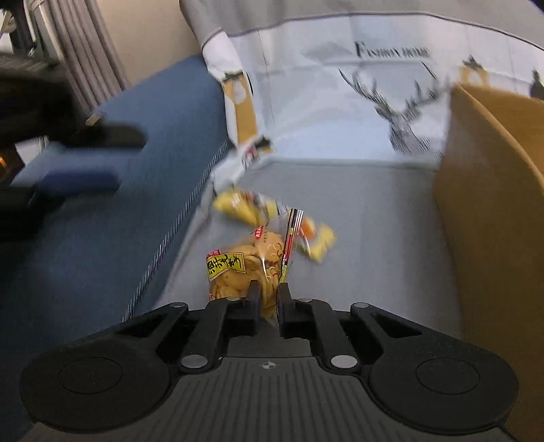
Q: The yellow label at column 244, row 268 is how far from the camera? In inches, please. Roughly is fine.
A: 5in.
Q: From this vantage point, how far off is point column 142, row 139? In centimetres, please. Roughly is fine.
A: 12cm.
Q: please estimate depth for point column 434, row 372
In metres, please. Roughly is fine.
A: 0.05m.
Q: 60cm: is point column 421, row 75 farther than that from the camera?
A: No.
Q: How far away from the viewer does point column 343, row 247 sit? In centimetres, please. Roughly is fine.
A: 23cm.
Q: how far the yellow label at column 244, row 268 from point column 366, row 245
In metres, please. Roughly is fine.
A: 0.14m.
